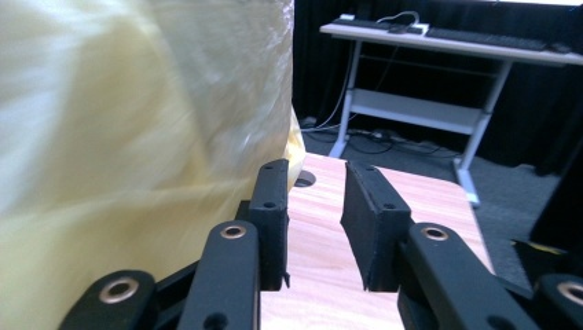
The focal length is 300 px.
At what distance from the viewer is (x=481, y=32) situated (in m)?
1.540

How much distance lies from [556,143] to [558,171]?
17.3 centimetres

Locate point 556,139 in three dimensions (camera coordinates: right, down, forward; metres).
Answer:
(1.497, -0.149, 1.666)

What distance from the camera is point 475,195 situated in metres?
1.488

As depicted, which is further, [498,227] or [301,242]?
[498,227]

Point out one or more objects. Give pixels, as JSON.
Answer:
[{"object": "bag", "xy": [138, 124]}]

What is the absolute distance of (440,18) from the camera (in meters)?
1.590

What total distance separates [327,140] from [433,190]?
151.4 centimetres

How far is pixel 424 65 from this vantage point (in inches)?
64.94

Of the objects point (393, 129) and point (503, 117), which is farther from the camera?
point (393, 129)

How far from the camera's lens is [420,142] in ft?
6.549

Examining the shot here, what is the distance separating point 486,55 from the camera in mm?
1186

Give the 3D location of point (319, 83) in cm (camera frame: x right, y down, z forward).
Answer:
(19.9, -56.1, 201.8)

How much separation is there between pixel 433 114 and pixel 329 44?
763mm

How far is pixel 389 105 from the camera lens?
174.1 cm

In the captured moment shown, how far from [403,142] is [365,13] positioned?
2.822 feet

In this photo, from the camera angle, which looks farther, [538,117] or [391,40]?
[538,117]

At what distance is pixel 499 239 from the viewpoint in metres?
1.266
